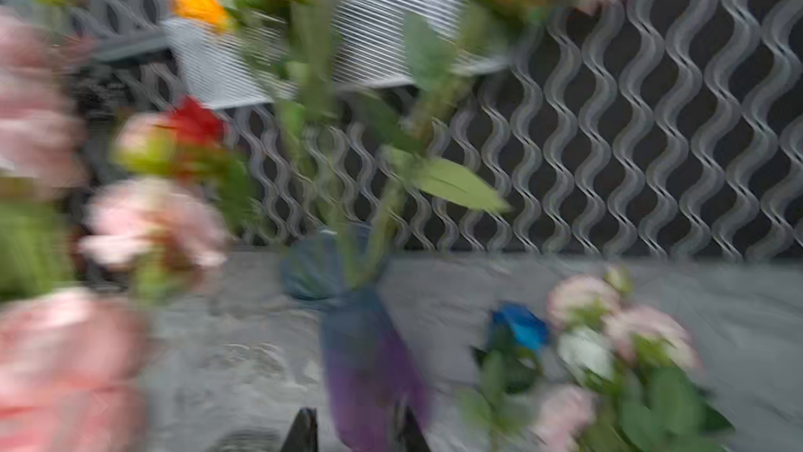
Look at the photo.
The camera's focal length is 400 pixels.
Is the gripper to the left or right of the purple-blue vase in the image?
left

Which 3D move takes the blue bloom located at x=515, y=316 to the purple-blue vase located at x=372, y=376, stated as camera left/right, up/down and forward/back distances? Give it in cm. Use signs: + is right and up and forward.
-17.0, -3.3, -7.8

